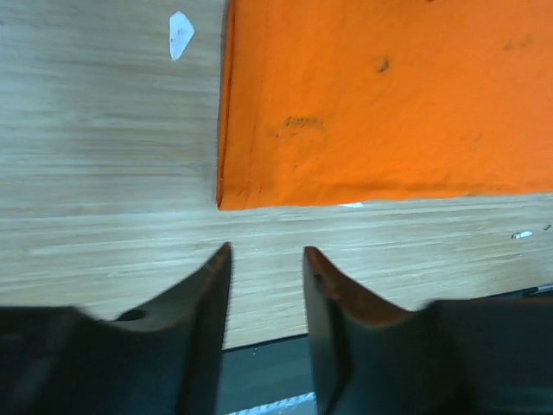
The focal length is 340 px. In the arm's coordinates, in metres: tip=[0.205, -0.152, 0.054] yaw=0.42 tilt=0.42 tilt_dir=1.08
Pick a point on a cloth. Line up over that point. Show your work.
Cloth: at (365, 99)
Going straight down, the gripper lands at: (244, 201)
Error right in the picture: about 0.065 m
Error up in the picture: about 0.048 m
Picture right, in the arm's axes = (cos(yaw), sin(yaw)) = (cos(0.42), sin(0.42)) = (0.913, 0.408)
Picture up, in the arm's axes = (-sin(yaw), cos(yaw)) = (-0.408, 0.913)
Move = error right * picture right + error up * picture up = 0.065 * (0.913, 0.408) + 0.048 * (-0.408, 0.913) = (0.040, 0.070) m
New position = tip + move = (0.205, -0.152) + (0.040, 0.070) = (0.245, -0.082) m
Length of the move = sqrt(0.040^2 + 0.070^2) = 0.081 m
Lined up before the move (within 0.02 m)? 0.081 >= 0.02, so no
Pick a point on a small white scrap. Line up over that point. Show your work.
Small white scrap: at (181, 29)
Going straight down, the gripper lands at: (244, 201)
Error right in the picture: about -0.020 m
Error up in the picture: about 0.082 m
Picture right, in the arm's axes = (cos(yaw), sin(yaw)) = (cos(0.42), sin(0.42)) = (0.913, 0.408)
Picture up, in the arm's axes = (-sin(yaw), cos(yaw)) = (-0.408, 0.913)
Move = error right * picture right + error up * picture up = -0.020 * (0.913, 0.408) + 0.082 * (-0.408, 0.913) = (-0.052, 0.067) m
New position = tip + move = (0.205, -0.152) + (-0.052, 0.067) = (0.153, -0.085) m
Length of the move = sqrt((-0.052)^2 + 0.067^2) = 0.085 m
Lined up before the move (within 0.02 m)? 0.085 >= 0.02, so no
